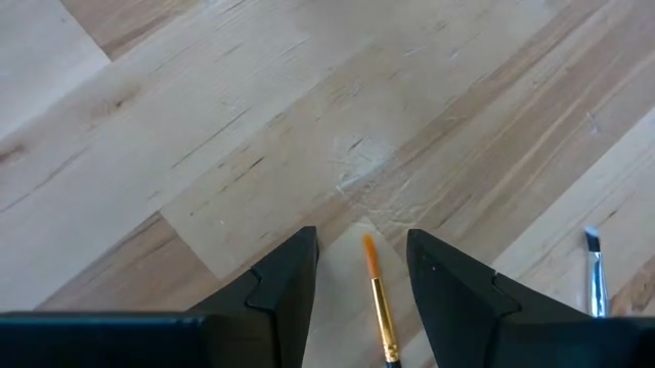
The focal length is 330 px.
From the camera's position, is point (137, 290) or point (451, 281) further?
point (137, 290)

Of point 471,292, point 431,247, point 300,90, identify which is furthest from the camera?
point 300,90

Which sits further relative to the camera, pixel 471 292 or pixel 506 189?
pixel 506 189

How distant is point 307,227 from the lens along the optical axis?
102mm

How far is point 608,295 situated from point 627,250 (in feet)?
0.062

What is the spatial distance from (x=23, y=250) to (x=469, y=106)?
0.480ft

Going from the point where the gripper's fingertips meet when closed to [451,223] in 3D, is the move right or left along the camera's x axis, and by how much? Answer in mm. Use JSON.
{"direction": "right", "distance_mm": 32}

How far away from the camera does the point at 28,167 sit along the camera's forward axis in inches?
3.73

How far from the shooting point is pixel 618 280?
12.5cm

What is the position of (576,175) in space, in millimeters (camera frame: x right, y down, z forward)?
(92, -4, 122)

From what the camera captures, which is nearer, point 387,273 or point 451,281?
point 451,281

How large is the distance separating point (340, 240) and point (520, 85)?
0.279 ft

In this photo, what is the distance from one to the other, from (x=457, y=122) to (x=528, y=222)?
4.5cm

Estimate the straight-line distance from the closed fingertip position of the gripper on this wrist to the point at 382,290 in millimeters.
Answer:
18

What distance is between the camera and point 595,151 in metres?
0.123

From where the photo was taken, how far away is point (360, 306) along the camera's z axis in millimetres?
110

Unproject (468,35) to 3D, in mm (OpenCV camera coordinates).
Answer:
(48, -53, 115)

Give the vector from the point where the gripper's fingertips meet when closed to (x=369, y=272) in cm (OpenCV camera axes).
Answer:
(0.3, 1.0, 0.1)

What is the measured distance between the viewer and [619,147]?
124 mm

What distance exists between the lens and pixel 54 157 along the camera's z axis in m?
0.096

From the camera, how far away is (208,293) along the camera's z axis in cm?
10.3

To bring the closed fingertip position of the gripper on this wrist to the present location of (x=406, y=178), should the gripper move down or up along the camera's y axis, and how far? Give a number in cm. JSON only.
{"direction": "up", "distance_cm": 2.2}

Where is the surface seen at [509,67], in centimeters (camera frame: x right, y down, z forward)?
(6.4, -4.2, 11.7)

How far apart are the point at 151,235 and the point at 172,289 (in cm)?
1.8

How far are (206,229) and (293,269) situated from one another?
0.043m

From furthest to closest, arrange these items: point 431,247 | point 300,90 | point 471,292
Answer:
point 300,90 > point 431,247 > point 471,292

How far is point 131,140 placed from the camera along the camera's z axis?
0.325ft
